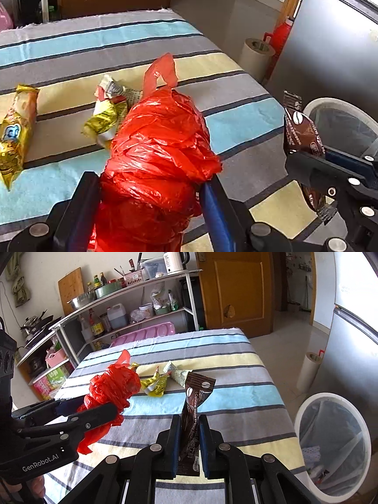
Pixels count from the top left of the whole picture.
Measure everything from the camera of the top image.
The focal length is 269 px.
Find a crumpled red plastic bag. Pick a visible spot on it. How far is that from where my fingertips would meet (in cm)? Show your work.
Where the fingertips would meet: pixel (150, 178), depth ≈ 13.1 cm
Crumpled red plastic bag: pixel (154, 187), depth ≈ 9.9 cm
Ahead = object depth - fingertip depth = 9.9 - 13.1 = -3.2 cm
Right of the fingertips ≈ 0.1 cm
Down from the fingertips ≈ -0.5 cm
Total distance = sqrt(ahead^2 + right^2 + down^2) = sqrt((-3.2)^2 + 0.1^2 + (-0.5)^2) = 3.2 cm
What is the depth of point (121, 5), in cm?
138.4
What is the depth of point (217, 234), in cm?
8.4
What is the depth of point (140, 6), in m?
1.491
